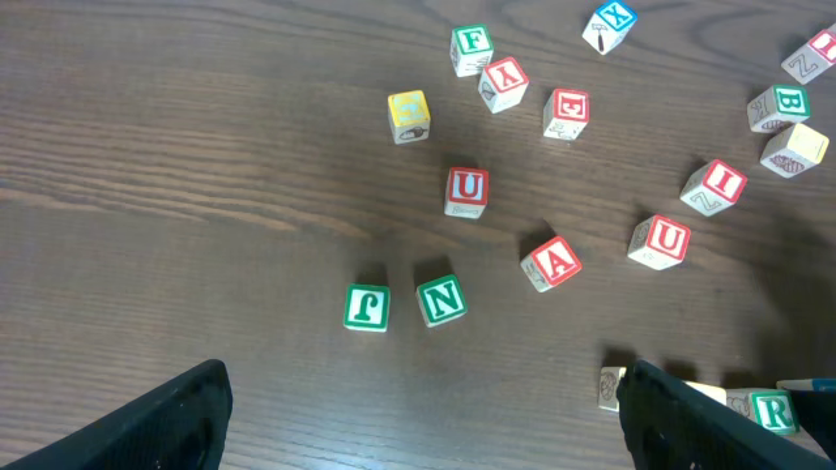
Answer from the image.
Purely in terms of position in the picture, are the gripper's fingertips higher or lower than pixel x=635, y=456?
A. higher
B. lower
A. higher
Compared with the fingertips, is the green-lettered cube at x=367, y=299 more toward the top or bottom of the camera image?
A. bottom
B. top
B. top
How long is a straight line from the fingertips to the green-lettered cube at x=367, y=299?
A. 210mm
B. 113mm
A. 210mm
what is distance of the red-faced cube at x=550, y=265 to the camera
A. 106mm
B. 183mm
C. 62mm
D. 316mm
D. 316mm
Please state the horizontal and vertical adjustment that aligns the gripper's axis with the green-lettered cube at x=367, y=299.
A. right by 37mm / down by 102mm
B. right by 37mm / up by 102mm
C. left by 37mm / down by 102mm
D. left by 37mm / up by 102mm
C. left by 37mm / down by 102mm
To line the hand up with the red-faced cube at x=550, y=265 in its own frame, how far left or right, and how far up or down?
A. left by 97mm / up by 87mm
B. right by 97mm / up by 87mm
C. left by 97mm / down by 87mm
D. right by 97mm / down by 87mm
D. right by 97mm / down by 87mm
